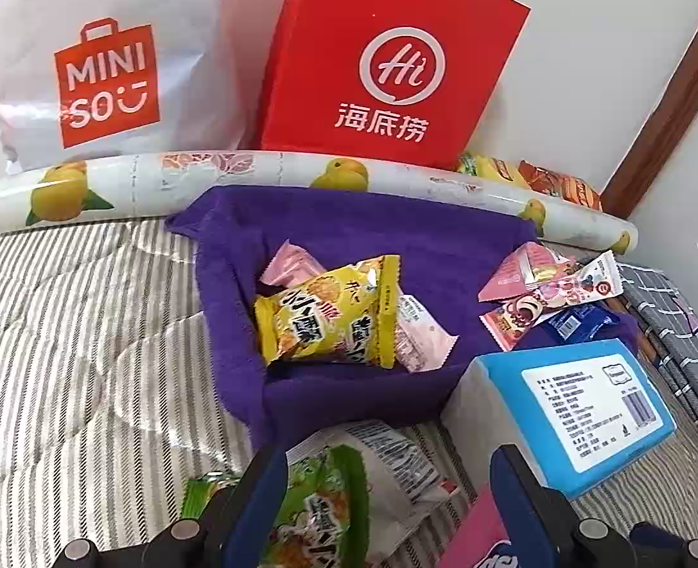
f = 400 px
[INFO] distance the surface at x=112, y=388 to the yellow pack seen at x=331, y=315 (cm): 13.4
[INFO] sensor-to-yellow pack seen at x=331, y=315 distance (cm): 20.5
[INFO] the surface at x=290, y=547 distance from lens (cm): 11.6
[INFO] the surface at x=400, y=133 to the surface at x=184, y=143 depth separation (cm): 8.4
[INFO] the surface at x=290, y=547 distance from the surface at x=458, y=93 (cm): 41.7
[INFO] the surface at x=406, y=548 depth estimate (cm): 16.0
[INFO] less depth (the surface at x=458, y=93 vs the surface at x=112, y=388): surface at x=112, y=388
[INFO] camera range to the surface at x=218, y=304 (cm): 20.4
